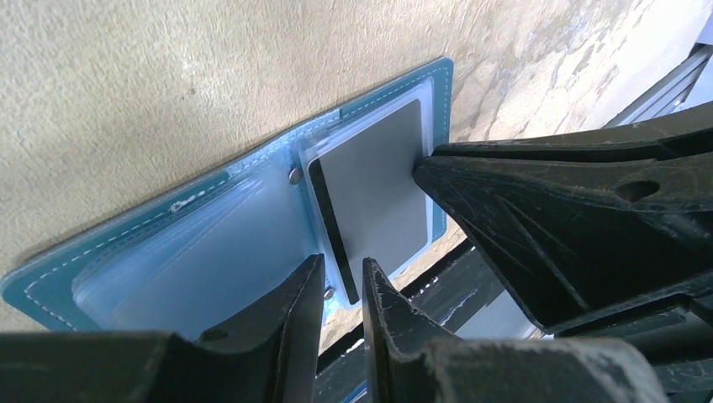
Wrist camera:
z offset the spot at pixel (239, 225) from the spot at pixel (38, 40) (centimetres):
5.0
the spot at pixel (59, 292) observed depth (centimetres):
9.4
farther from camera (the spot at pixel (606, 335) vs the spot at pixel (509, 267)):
spot at pixel (509, 267)
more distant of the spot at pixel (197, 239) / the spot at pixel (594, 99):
spot at pixel (594, 99)
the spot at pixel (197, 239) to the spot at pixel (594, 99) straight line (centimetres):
31.0
